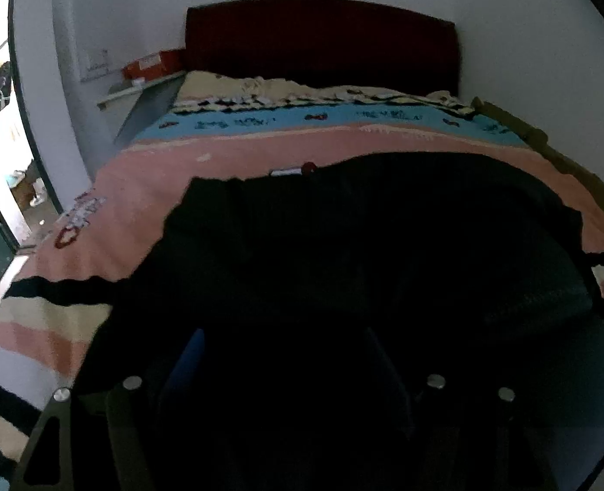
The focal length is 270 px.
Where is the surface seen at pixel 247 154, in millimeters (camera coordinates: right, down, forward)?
(-111, -193, 532)

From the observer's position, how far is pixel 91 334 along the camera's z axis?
0.607ft

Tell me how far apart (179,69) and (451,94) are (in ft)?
4.84

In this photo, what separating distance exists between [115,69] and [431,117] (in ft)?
4.50

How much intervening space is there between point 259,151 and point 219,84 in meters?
0.76

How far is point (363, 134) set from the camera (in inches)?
25.87

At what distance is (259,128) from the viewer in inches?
27.83

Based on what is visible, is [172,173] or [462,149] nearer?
[172,173]

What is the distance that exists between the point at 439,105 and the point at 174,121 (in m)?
1.14

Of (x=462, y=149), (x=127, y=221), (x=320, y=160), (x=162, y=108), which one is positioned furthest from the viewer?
(x=162, y=108)

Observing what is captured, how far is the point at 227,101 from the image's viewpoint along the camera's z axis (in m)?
0.93

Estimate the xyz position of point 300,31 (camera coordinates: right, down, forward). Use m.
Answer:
(0.017, -1.030, 0.975)

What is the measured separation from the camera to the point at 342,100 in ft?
3.12

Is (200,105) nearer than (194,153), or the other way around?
(194,153)

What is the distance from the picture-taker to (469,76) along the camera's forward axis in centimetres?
106.5

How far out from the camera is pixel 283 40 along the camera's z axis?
998 millimetres

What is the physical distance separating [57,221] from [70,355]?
1.124 ft

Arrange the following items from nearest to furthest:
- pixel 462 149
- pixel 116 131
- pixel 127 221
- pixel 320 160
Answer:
pixel 127 221
pixel 320 160
pixel 462 149
pixel 116 131

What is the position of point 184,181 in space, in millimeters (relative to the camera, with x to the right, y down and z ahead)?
(-205, -115, 430)

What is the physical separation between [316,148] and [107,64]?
1061 mm

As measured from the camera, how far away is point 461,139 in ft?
2.39

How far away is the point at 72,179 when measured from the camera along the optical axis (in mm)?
769

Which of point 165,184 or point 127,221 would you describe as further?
point 165,184
